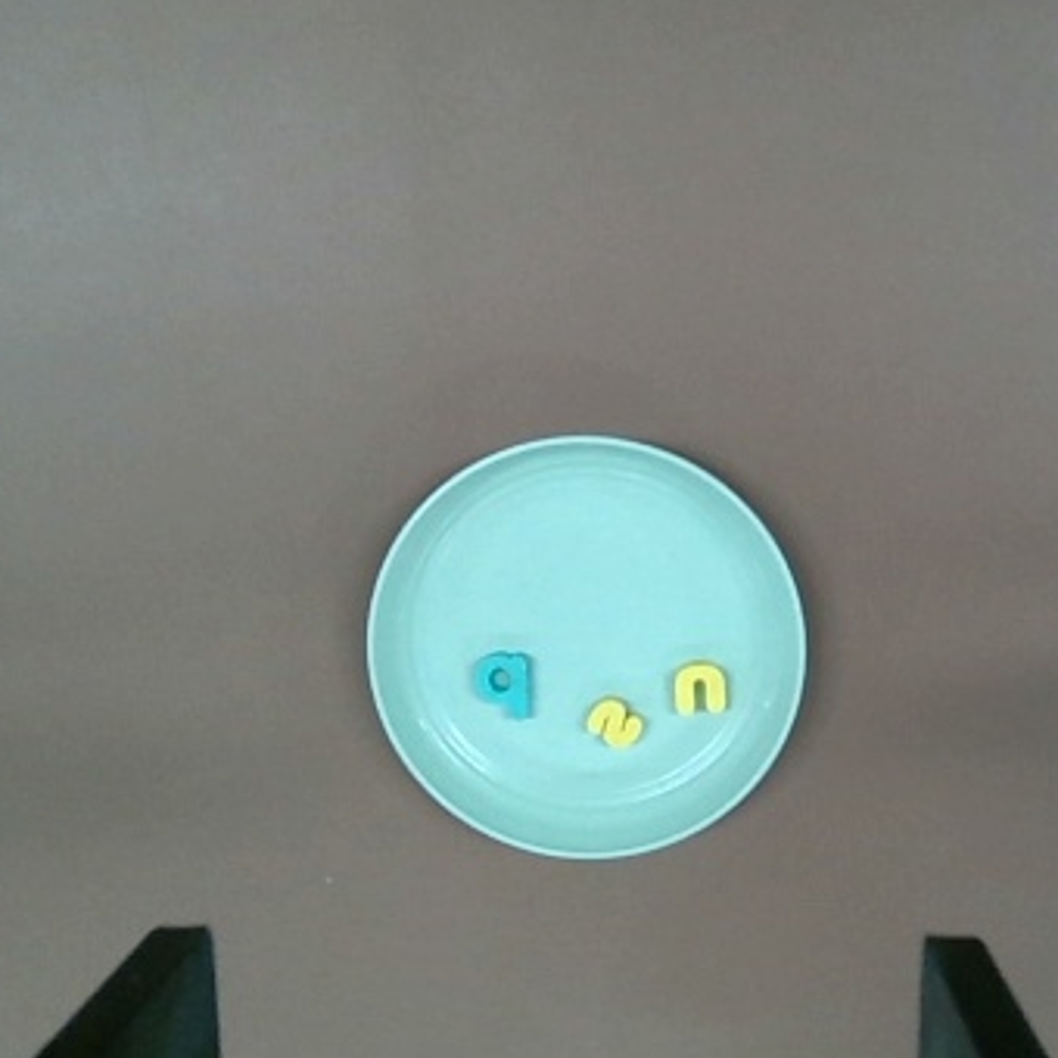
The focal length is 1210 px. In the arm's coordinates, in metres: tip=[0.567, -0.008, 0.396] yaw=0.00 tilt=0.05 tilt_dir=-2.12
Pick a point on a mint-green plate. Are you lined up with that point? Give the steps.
Mint-green plate: at (599, 558)
Where the gripper would land: (648, 518)
Offset right in the picture ≈ -0.023 m
Offset up in the picture ≈ -0.018 m
Picture right, in the arm's axes = (cos(yaw), sin(yaw)) = (cos(0.00), sin(0.00)) = (1.000, 0.000)
Picture up, in the arm's axes = (-sin(yaw), cos(yaw)) = (0.000, 1.000)
Move = offset right × picture right + offset up × picture up = -0.023 × (1.000, 0.000) + (-0.018) × (0.000, 1.000) = (-0.023, -0.018) m
Target = tip + move = (0.567, -0.008) + (-0.023, -0.018) = (0.544, -0.026) m
Distance to move = √((-0.023)² + (-0.018)²) = 0.029 m
Lined up (within 0.02 m)? 0.029 ≥ 0.02, so no
